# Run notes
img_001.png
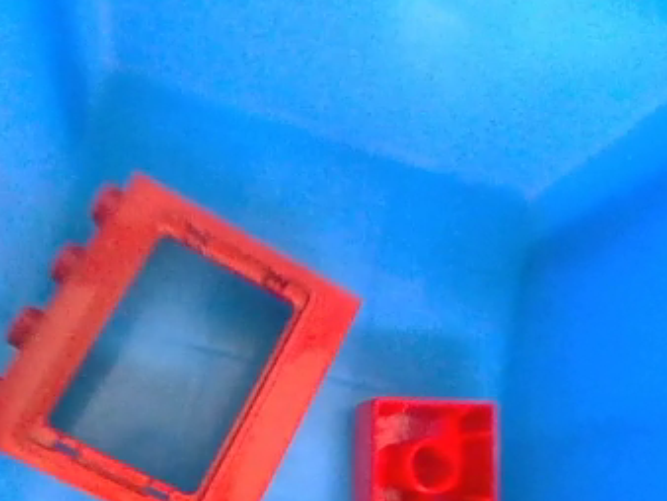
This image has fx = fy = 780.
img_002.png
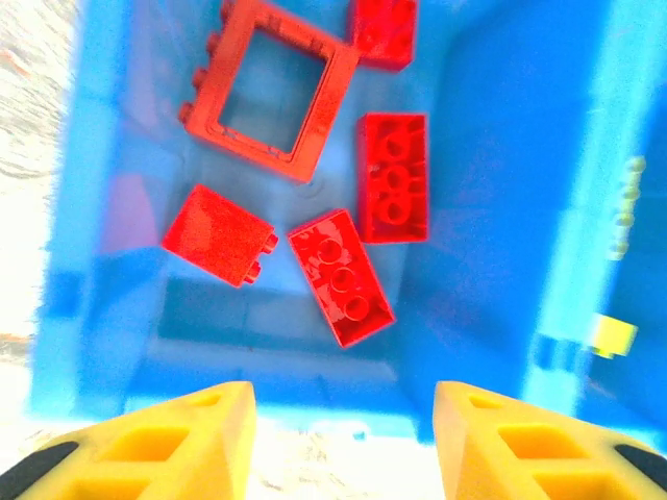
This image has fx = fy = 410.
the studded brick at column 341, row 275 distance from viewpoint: 21 centimeters
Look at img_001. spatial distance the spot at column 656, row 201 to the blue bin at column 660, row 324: 3 centimeters
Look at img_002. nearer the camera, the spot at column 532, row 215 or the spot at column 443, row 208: The spot at column 532, row 215
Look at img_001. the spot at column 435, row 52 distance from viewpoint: 17 centimeters
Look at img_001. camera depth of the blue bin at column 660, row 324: 15 centimeters
